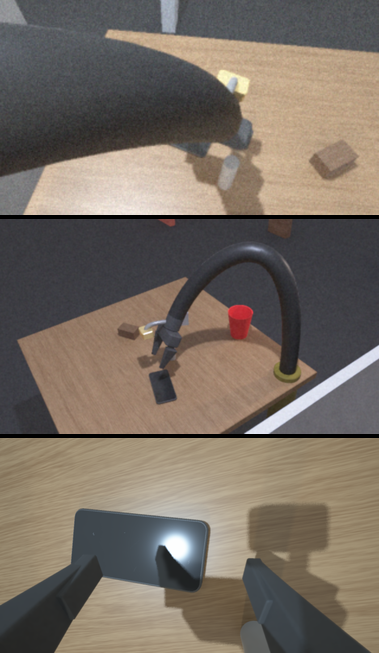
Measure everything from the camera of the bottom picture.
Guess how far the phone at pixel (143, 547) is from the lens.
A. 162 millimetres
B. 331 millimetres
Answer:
A
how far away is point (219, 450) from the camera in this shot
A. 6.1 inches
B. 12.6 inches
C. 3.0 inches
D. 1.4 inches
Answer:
A
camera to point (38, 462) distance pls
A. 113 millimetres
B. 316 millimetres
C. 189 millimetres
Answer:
C
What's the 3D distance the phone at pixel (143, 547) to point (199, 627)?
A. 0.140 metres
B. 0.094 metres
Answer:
B
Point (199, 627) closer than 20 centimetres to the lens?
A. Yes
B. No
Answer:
A
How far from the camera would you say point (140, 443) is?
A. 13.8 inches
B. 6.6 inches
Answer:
B
